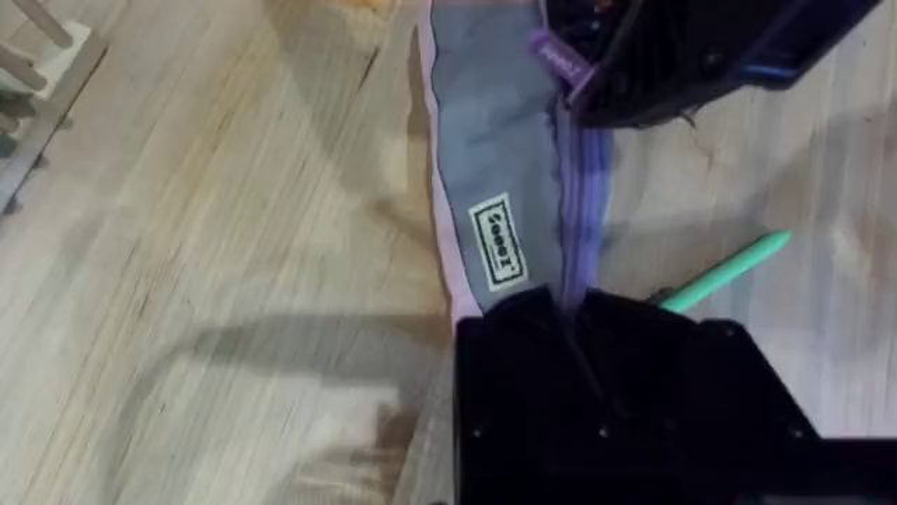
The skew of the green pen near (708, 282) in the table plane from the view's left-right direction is 30 degrees.
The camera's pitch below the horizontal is 74 degrees.
